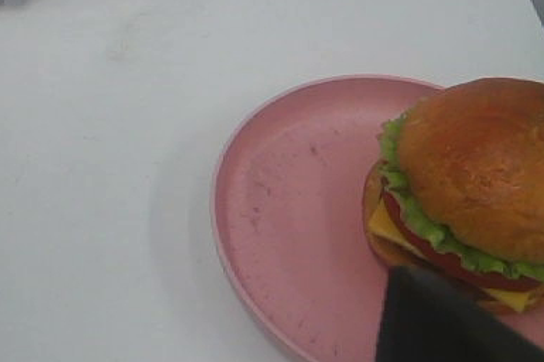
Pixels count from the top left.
Query: My fingers vs the shallow round pink plate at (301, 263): how far apart, left to right?
Result: 0.074 m right
Query: how far is the burger in front of gripper along the direction its pointing
Result: ~0.175 m
Query: Teleop check — nudging the hand 0.54 m forward, would it still be short of the shallow round pink plate? Reply YES or NO.
Result: NO
Query: How far is the burger displaced sideways from the gripper fingers?
Result: 0.142 m right
